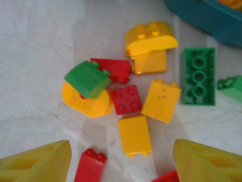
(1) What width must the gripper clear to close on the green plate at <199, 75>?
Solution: roughly 3.2 cm
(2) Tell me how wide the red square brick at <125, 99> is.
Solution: About 3.1 cm, judging by the image.
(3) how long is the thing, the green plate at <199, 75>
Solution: Approximately 6.2 cm.
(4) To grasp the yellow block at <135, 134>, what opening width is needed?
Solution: Maybe 3.1 cm.
